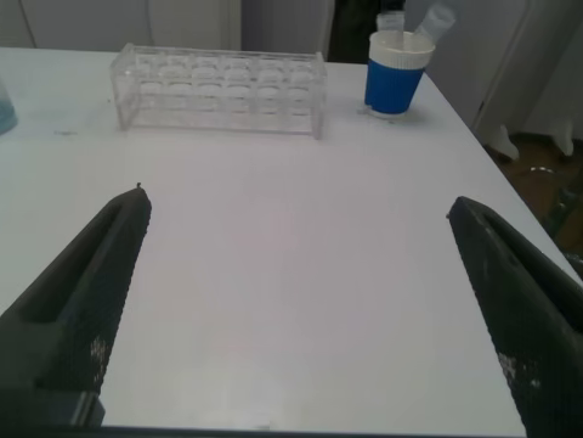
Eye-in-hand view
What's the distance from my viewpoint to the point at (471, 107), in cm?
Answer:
163.0
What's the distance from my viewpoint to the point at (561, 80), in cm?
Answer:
178.4
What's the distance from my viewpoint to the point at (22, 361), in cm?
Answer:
6.4
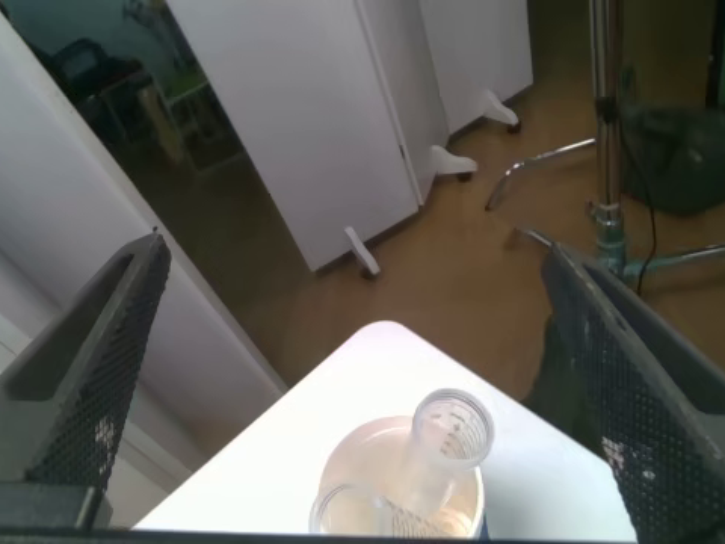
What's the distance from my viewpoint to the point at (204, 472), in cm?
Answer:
35.5
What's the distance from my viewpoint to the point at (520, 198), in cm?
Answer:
153.4
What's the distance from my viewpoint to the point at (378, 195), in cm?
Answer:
149.6
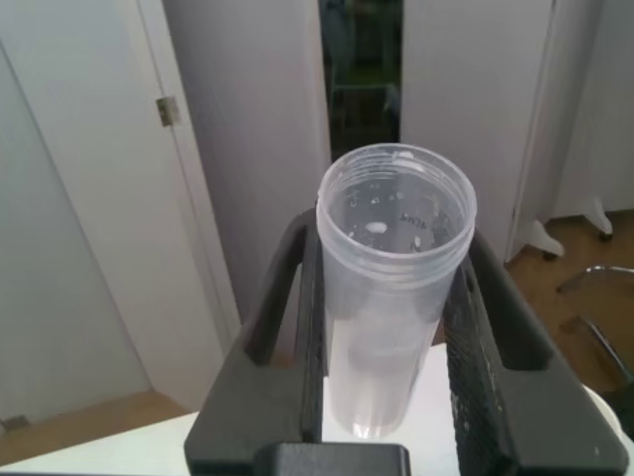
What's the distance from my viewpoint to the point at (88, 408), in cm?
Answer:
133.1
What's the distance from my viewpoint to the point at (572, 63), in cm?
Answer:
137.2
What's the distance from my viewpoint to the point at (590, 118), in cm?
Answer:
161.6
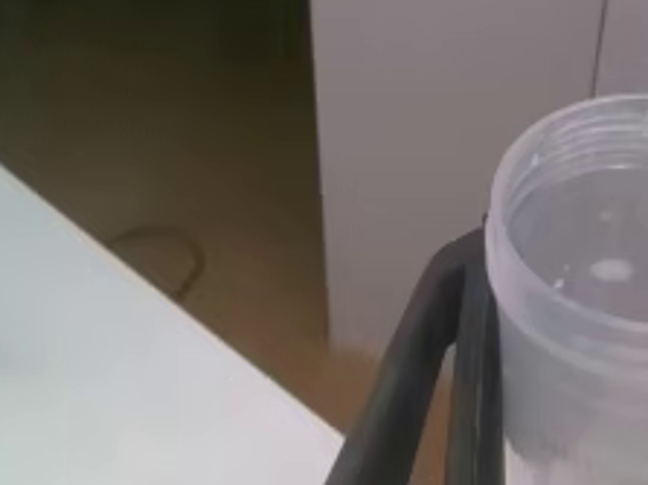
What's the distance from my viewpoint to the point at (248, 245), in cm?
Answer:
203.4
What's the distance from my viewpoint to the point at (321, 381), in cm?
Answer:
169.3
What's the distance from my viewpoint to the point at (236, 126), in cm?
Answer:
243.2
